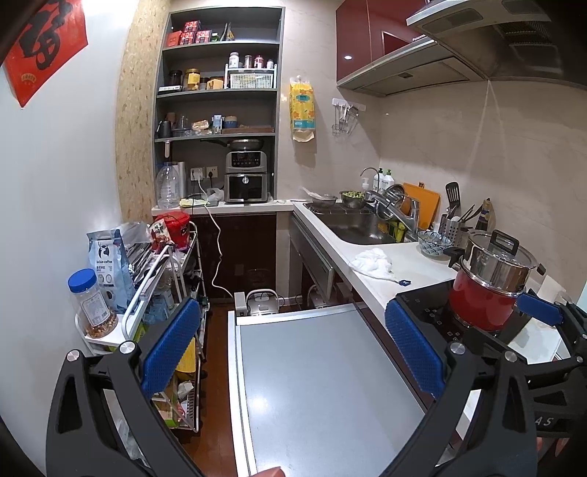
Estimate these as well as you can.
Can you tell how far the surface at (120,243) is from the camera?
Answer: Around 475 mm
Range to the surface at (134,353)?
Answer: Around 63 mm
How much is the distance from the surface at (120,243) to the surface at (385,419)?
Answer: Around 746 mm
